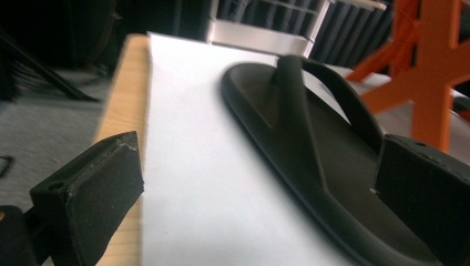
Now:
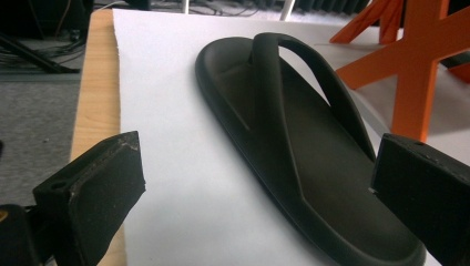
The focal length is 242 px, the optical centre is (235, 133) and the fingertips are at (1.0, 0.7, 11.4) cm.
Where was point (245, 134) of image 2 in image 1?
[268, 132]
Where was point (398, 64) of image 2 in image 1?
[414, 89]
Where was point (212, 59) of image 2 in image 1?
[237, 76]
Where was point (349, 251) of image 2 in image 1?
[376, 244]
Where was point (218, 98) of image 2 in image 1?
[243, 104]
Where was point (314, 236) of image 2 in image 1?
[337, 229]
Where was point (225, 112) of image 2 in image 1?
[248, 115]
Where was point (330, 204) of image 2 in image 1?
[354, 202]
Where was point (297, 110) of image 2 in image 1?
[320, 125]
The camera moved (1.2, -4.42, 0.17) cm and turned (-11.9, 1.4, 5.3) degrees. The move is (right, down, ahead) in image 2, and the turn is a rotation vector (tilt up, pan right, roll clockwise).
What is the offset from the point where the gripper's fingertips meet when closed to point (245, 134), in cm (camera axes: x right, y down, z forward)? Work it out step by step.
Match in image 1: (268, 132)
Lens distortion: small
Corrected for the turn = (268, 132) rotated by (11.9, -1.4, -5.3) degrees = (260, 78)
Parallax in y = 78 − 134 = -56 px
Pixels from centre = 78 − 133 = -55 px
Depth = (focal length × move down − pixels from centre × move ahead) ÷ parallax = (242 × (-4.42) − (-55) × 0.17) ÷ (-56) = (-1069.64 − (-9.35)) ÷ (-56) = -1060.29 ÷ (-56) = 18.9 cm
Right of the camera = (x − centre x) × depth ÷ focal length = (245 − 235) × 18.9 ÷ 242 = 0.8 cm
Down from the camera = (y − centre y) × depth ÷ focal length = (134 − 133) × 18.9 ÷ 242 = 0.1 cm
From the fingertips = (right, down, depth) − fingertips = (0.8, 0.1, 18.9) − (1.0, 0.7, 11.4) = (-0.2, -0.6, 7.5) cm
Between the fingers? no
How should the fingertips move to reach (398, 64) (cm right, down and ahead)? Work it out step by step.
Match in image 1: (414, 89)
Lens distortion: small
Corrected for the turn = (414, 89) rotated by (11.9, -1.4, -5.3) degrees = (410, 18)
Parallax in y = 18 − 64 = -46 px
Pixels from centre = 18 − 133 = -115 px
Depth = (focal length × move down − pixels from centre × move ahead) ÷ parallax = (242 × (-4.42) − (-115) × 0.17) ÷ (-46) = (-1069.64 − (-19.55)) ÷ (-46) = -1050.09 ÷ (-46) = 22.8 cm
Right of the camera ≈ 15.6 cm
Down from the camera ≈ -6.5 cm
From the fingertips = (right, down, depth) − fingertips = (15.6, -6.5, 22.8) − (1.0, 0.7, 11.4) = (14.6, -7.2, 11.4) cm
Between the fingers? no
